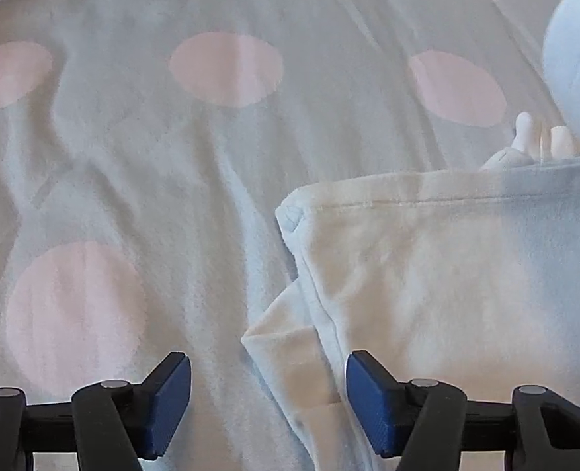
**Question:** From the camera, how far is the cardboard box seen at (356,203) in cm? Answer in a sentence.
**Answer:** I'd need a view that shows the cardboard box, and this one doesn't.

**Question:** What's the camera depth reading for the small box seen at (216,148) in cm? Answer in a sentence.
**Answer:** This image doesn't seem to have a small box in it.

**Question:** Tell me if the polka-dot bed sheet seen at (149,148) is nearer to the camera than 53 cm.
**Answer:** yes

